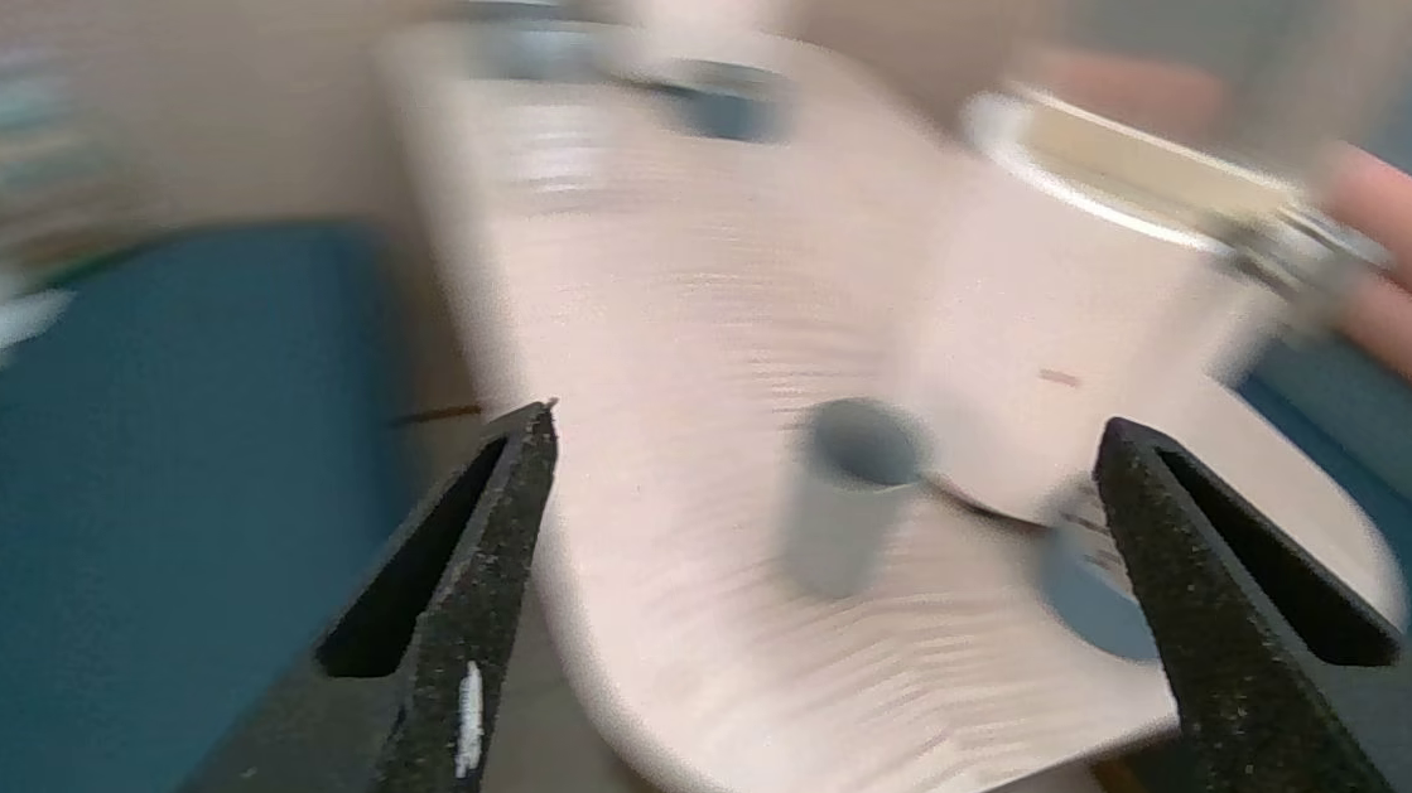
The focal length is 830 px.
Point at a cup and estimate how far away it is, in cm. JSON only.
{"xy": [861, 455], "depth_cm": 49.1}
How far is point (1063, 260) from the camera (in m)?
0.47
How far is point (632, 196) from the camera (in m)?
0.90
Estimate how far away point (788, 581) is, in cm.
54.1
